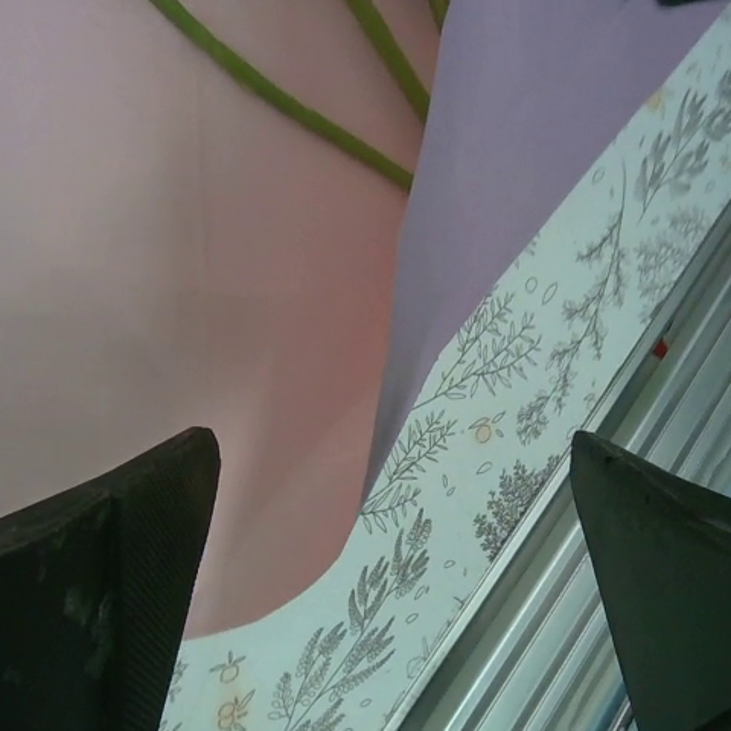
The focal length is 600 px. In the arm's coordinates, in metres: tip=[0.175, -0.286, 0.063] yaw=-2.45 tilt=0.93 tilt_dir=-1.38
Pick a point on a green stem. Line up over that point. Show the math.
Green stem: at (242, 72)
Going straight down, the gripper lands at: (307, 412)
Offset right in the image ≈ -0.021 m
Offset up in the image ≈ 0.102 m
Image right, in the arm's axes = (cos(yaw), sin(yaw)) = (cos(-2.45), sin(-2.45)) = (-0.770, -0.638)
Image up, in the arm's axes = (-sin(yaw), cos(yaw)) = (0.638, -0.770)
Move = offset right × image right + offset up × image up = -0.021 × (-0.770, -0.638) + 0.102 × (0.638, -0.770) = (0.081, -0.065) m
Target = tip + move = (0.175, -0.286) + (0.081, -0.065) = (0.256, -0.351) m
Distance to move = √(0.081² + (-0.065)²) = 0.104 m
Lined up before the move (within 0.02 m)? 0.104 ≥ 0.02, so no
